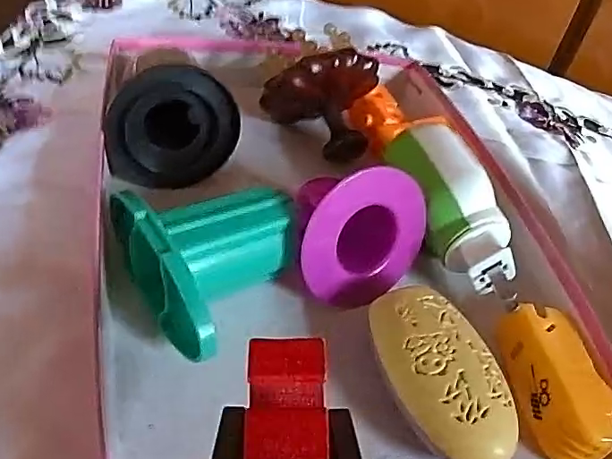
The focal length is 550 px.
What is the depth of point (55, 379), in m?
0.18
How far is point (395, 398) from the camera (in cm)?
18.1
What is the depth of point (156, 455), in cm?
16.7
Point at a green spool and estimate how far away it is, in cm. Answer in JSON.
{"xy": [194, 254], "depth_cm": 18.3}
